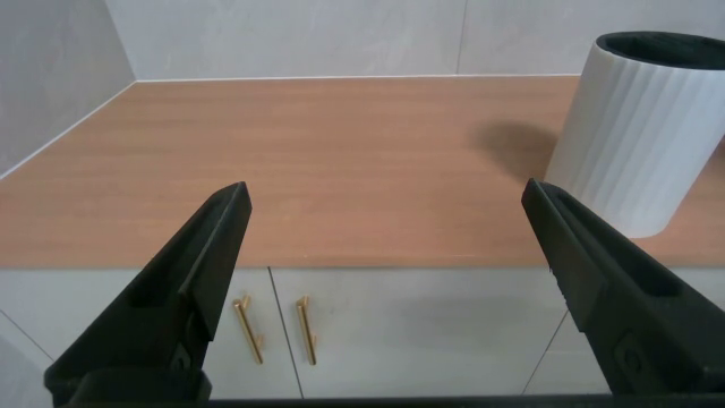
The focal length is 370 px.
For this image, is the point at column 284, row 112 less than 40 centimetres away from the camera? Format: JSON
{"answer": false}
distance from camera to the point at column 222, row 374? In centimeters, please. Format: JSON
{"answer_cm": 66.1}
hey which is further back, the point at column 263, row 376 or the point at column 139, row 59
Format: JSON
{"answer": "point at column 139, row 59"}
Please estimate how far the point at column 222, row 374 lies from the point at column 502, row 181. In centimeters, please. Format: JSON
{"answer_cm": 58.0}
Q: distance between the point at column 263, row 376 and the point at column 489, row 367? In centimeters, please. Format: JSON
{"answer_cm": 40.1}
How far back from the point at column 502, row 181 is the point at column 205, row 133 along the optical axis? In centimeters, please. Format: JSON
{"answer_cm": 14.1}
